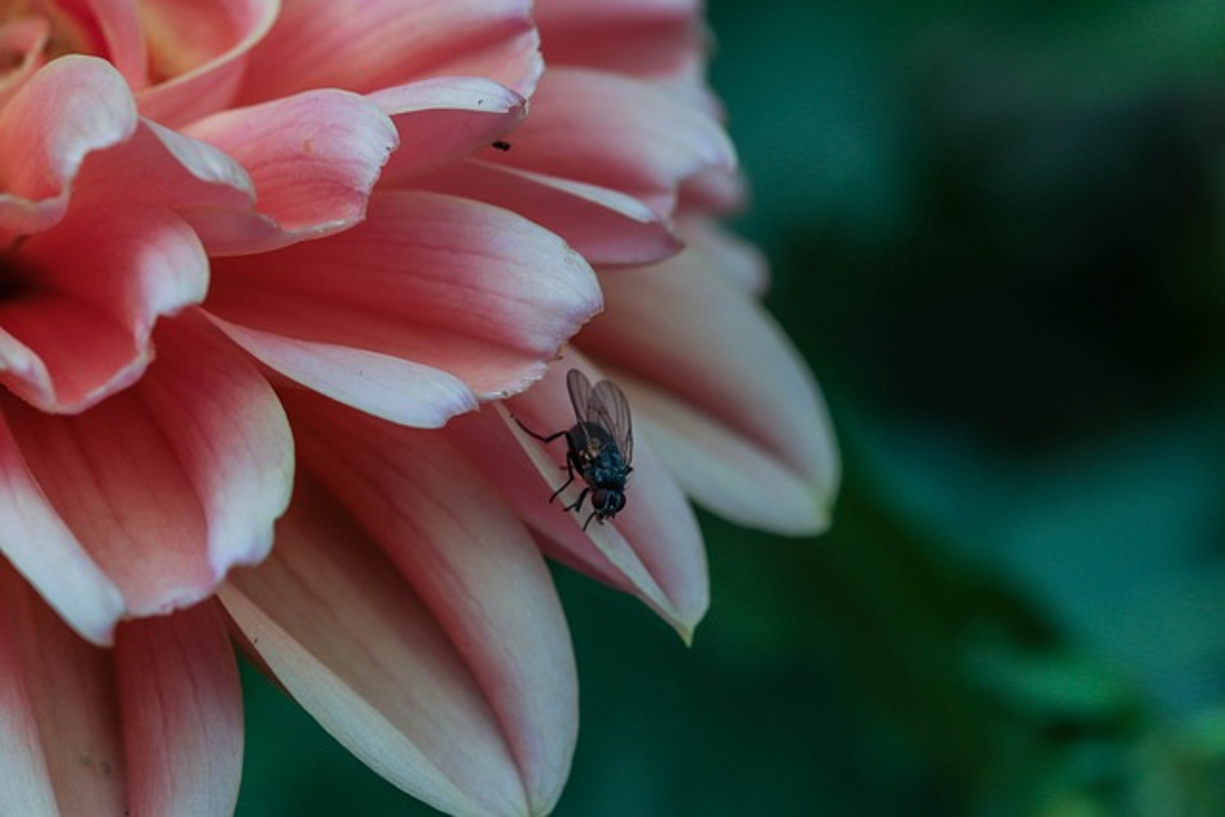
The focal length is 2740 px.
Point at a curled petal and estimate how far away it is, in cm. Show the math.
Pixel: (414, 299)
Edges: (211, 310), (598, 291)
Span in pixels = sqrt((598 - 211)^2 + (310 - 291)^2) = 387 px
Physical span ≈ 1.7 cm
Depth = focal length * physical span / span in pixels = 2740 * 1.7 / 387 = 12.0 cm
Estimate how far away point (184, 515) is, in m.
0.115
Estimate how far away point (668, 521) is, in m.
0.126
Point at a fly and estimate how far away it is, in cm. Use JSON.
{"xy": [596, 446], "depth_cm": 12.3}
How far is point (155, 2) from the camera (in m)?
0.132
